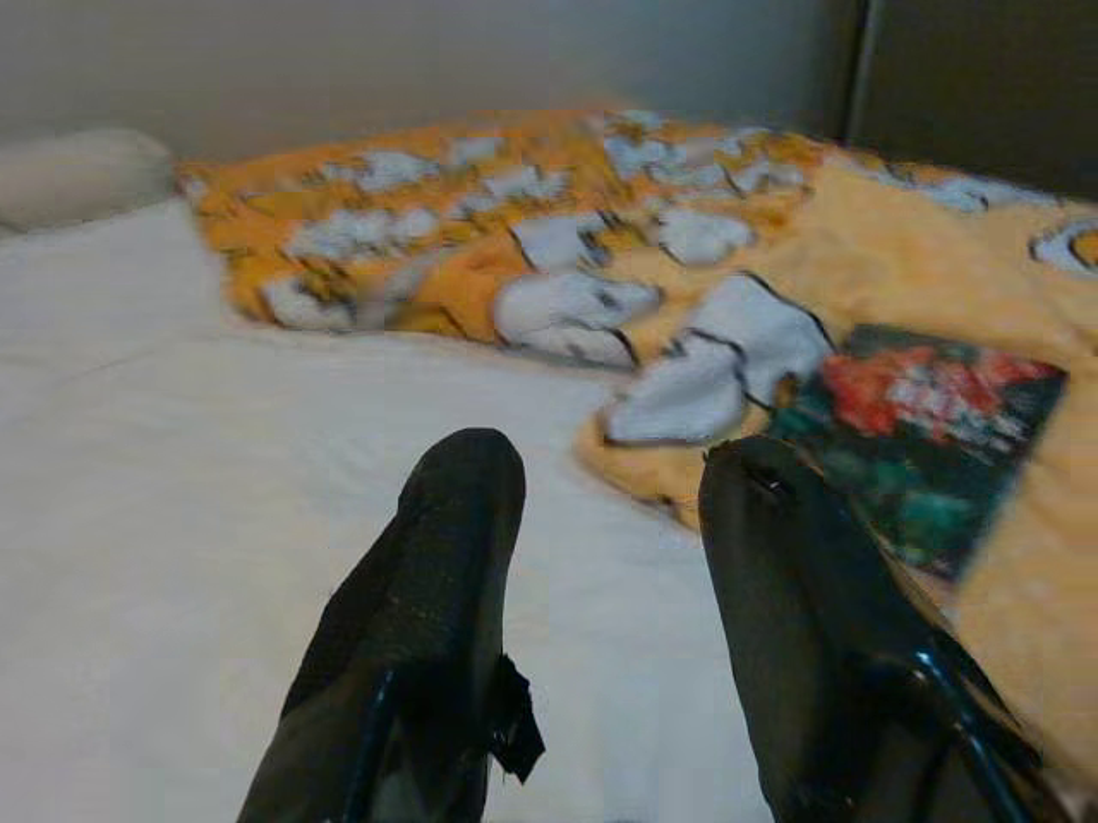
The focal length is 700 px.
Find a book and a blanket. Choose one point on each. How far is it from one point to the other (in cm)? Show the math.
Book: pixel (920, 424), depth ≈ 42.9 cm
Blanket: pixel (699, 258), depth ≈ 63.6 cm
Offset in the image plane ≈ 17.6 cm
Depth offset = 63.6 - 42.9 = 20.7 cm
Total distance = √(offset in the image plane² + depth offset²) = √(17.6² + 20.7²) = 27.2 cm
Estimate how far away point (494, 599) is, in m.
0.07
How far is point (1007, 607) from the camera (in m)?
0.36
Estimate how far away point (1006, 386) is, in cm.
43.9
